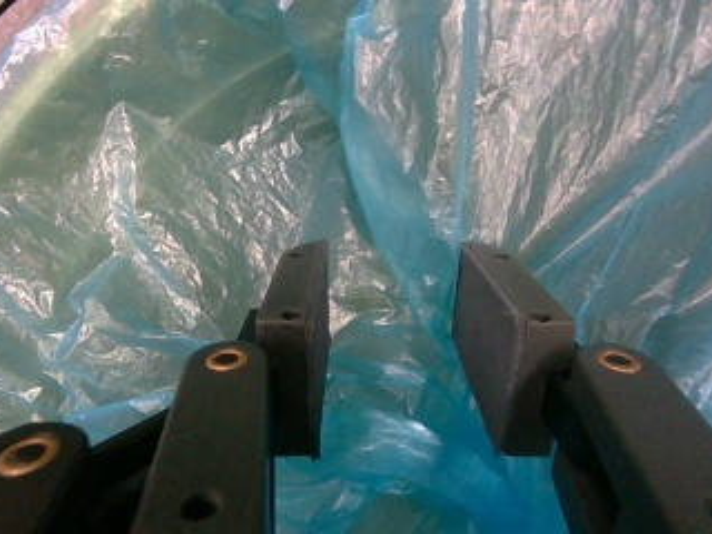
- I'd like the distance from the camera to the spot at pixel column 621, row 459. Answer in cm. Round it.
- 5cm.
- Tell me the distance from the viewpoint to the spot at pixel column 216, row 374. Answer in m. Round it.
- 0.07m.
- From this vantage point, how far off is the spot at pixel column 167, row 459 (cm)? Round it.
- 5cm.
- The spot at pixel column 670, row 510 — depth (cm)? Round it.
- 5cm.
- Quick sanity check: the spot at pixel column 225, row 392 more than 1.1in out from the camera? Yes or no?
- Yes.
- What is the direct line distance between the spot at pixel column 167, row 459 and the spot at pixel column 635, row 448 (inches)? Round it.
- 2in.
